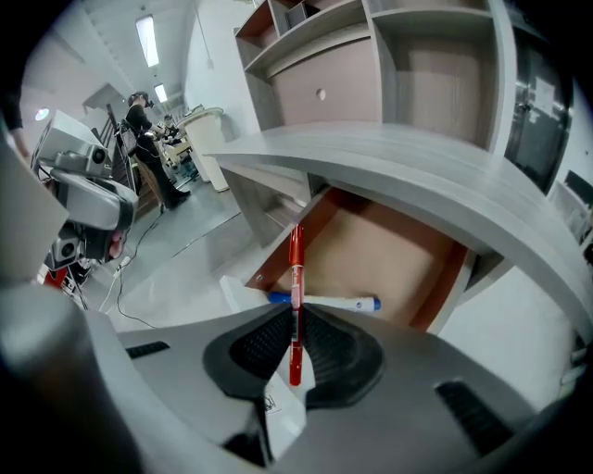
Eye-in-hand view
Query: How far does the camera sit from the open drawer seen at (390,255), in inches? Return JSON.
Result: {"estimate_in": 6}
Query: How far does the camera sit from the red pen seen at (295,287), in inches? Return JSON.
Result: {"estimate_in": 4}
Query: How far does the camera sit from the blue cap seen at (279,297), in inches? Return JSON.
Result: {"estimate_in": 7}
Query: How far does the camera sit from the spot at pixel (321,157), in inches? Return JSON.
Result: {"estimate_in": 3}
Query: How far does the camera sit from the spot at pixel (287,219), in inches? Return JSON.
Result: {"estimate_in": 29}
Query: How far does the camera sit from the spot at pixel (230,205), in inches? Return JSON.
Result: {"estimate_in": 41}
